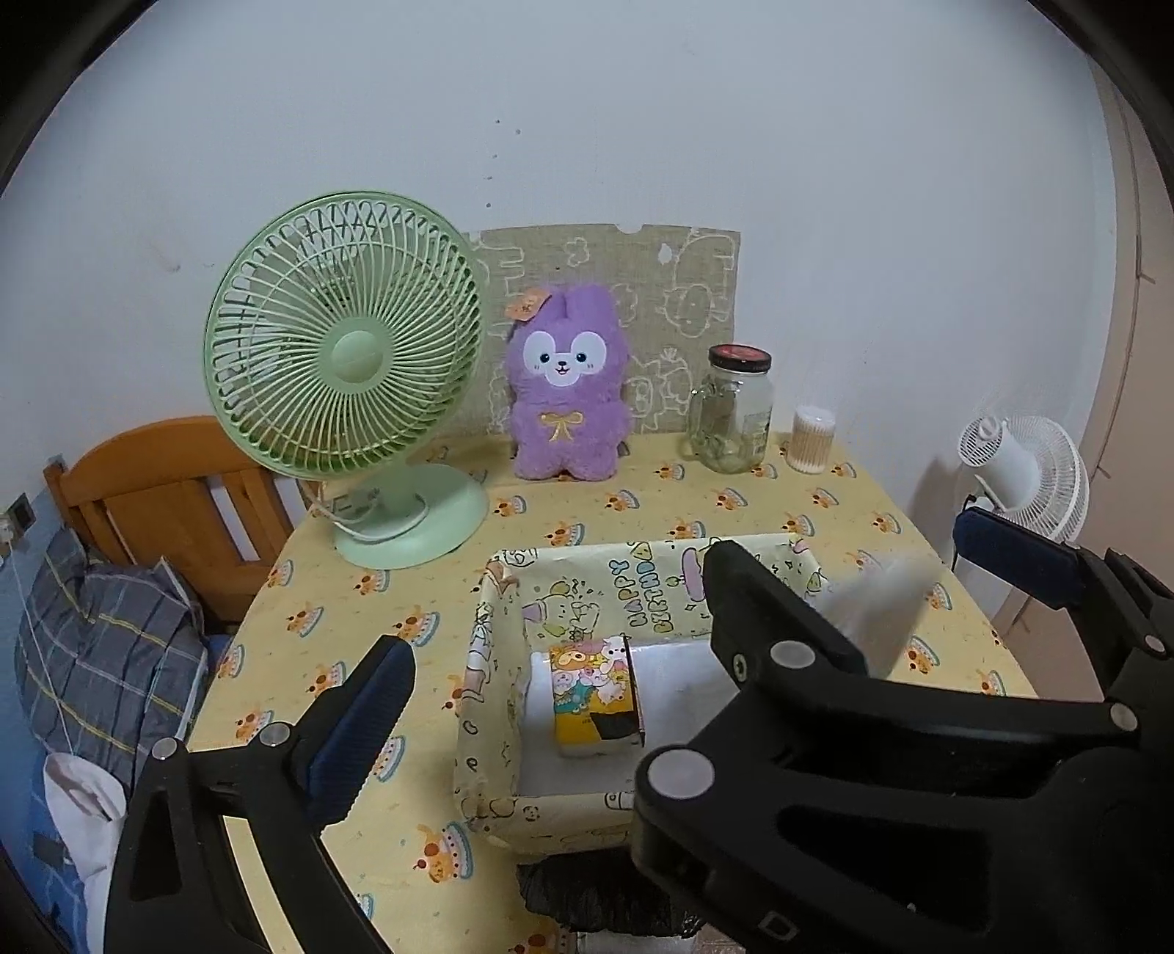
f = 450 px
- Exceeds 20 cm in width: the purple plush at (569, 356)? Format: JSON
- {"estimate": false}
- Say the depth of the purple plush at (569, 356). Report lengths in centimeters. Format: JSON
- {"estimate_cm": 46.4}
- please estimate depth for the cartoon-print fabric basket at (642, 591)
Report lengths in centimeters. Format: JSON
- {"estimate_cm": 27.7}
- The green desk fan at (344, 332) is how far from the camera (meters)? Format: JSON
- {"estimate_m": 0.240}
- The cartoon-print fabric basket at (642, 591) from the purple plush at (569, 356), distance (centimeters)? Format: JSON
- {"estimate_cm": 29.1}
